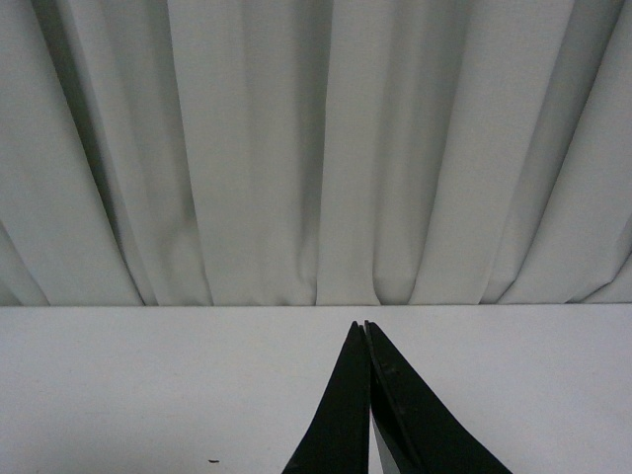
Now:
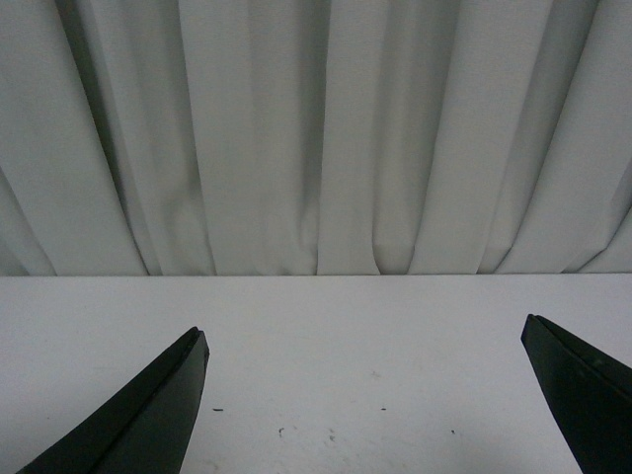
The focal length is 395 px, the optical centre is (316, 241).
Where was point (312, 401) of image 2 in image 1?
hidden
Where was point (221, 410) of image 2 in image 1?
[217, 461]
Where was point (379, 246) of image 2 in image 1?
[380, 277]
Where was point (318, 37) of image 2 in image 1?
[318, 72]
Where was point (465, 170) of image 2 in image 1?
[470, 206]
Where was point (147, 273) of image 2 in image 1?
[143, 303]
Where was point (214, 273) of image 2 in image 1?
[211, 303]
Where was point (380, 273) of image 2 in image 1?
[381, 303]
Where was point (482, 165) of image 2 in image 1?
[487, 201]
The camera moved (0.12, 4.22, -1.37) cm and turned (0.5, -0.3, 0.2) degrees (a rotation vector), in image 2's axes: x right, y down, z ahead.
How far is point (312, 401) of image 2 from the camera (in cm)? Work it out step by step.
Same point in image 1: hidden, so can't triangulate
Depth by eye: about 36.6 cm
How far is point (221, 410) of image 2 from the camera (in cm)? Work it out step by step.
Same point in image 1: (217, 461)
Lens distortion: small
Corrected for the turn = (217, 461) rotated by (-0.5, 0.3, -0.2) degrees = (219, 466)
Parallax in y = 466 - 410 = 56 px
Pixels from centre = 466 - 241 = 225 px
Depth = (focal length * move down - pixels from centre * move ahead) / parallax = (395 * 4.22 - 225 * (-1.37)) / 56 = (1666.9 - (-308.25)) / 56 = 1975.15 / 56 = 35.3 cm
